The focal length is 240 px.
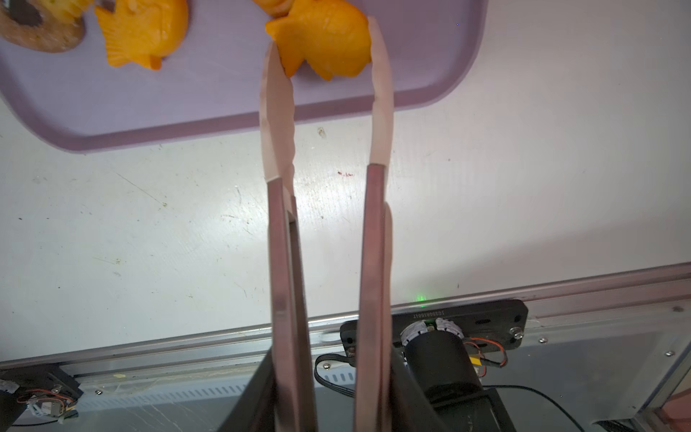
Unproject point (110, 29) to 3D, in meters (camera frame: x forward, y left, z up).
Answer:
(0.146, 0.137, 0.105)

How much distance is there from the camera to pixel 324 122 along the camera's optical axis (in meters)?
0.178

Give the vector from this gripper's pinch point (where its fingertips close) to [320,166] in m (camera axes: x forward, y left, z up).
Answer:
(0.099, 0.013, 0.087)

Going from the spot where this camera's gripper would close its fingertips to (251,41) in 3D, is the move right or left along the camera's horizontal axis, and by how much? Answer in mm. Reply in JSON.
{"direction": "left", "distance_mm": 55}

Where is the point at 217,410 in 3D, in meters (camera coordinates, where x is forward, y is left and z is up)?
(0.384, 0.188, -0.288)

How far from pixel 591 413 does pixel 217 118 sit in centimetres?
60.2

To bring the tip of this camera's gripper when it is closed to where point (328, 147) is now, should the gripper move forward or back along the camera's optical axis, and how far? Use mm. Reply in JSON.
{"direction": "forward", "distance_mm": 91}

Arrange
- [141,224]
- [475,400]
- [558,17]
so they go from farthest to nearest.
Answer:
1. [141,224]
2. [475,400]
3. [558,17]

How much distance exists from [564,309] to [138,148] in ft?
1.412

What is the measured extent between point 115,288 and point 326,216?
251 mm

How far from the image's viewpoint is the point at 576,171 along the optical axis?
0.190 metres

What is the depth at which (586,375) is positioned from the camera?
31.3 cm

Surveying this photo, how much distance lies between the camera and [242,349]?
30.9cm

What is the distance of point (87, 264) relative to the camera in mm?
249

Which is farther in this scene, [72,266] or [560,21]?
[72,266]

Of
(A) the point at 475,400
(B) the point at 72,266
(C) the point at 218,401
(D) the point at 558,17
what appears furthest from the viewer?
(C) the point at 218,401

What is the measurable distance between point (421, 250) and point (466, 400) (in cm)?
10.9

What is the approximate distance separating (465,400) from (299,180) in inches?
7.57

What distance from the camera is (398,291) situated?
0.256 metres

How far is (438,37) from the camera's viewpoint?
0.153m

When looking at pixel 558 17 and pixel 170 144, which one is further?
pixel 170 144

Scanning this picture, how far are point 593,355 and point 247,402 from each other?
42.2cm

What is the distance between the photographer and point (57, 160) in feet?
0.648

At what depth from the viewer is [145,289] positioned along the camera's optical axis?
0.265 m

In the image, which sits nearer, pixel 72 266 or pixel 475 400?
pixel 475 400

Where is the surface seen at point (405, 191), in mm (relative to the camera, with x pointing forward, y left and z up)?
(202, -58, 19)

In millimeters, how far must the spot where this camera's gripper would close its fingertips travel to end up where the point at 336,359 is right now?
223
